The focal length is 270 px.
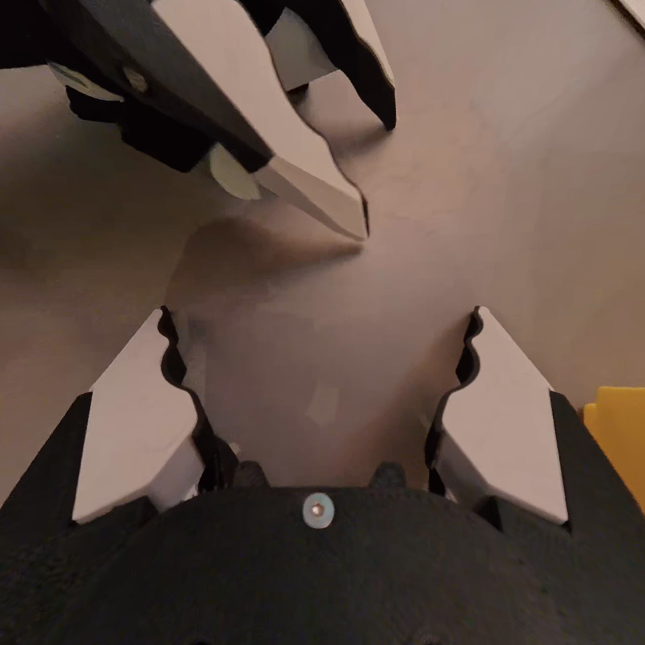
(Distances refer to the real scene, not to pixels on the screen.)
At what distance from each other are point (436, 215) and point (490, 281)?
0.149 ft

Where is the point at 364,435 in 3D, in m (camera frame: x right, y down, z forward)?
(0.021, 0.055, 0.133)

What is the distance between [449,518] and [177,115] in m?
0.12

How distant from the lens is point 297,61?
0.430 feet

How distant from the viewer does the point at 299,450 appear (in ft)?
0.43

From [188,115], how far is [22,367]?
0.15 m

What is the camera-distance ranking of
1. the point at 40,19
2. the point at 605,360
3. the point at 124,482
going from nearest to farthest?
the point at 124,482, the point at 40,19, the point at 605,360

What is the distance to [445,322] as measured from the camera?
5.54 inches

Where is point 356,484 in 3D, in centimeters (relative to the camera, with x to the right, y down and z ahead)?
(1.6, 7.7, 12.9)

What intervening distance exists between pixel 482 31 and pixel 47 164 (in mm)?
268

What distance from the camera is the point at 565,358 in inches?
5.41

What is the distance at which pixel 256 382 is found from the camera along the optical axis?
0.14 meters

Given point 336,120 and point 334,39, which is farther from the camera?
point 336,120

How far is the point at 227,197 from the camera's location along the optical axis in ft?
0.50

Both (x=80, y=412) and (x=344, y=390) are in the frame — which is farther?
(x=344, y=390)

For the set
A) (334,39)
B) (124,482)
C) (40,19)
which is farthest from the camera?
(334,39)

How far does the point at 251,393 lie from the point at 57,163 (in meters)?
0.17

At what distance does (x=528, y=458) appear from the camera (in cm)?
6.2

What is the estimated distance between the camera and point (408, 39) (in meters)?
0.17

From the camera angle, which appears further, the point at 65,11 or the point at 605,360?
the point at 605,360

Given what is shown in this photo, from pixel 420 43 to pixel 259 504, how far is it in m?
0.24

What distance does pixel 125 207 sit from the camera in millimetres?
151

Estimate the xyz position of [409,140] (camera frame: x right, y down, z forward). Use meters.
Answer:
(0.050, -0.103, 0.156)
